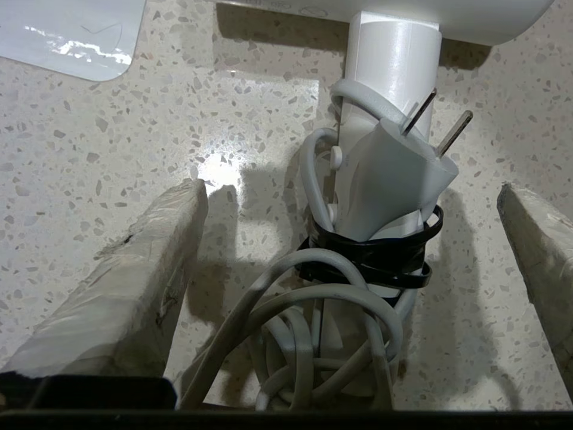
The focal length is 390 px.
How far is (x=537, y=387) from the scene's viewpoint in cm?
19.0

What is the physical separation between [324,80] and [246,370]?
0.462 ft

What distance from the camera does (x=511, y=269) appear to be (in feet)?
0.61

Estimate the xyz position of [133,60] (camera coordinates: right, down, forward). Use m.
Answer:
(-0.069, -0.070, 0.181)

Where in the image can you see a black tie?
(375, 257)

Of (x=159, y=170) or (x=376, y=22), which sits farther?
(x=159, y=170)

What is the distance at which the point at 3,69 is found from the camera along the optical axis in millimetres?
178

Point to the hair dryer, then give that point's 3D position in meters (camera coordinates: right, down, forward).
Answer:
[387, 89], at (0.040, -0.049, 0.148)

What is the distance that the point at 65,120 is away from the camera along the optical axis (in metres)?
0.18

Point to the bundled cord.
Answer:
(321, 322)

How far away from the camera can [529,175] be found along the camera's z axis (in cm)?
18.6

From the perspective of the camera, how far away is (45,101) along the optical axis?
0.18 meters

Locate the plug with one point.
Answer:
[399, 179]

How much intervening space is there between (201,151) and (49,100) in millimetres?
69

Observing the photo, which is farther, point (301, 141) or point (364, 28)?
point (301, 141)

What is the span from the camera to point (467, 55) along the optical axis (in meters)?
0.18

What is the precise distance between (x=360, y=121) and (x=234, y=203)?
7.2 cm

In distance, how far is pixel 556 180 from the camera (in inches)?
7.34

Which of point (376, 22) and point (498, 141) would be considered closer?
point (376, 22)

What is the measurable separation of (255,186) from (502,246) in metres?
0.13

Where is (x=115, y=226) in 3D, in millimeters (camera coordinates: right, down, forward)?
(-77, 5, 182)
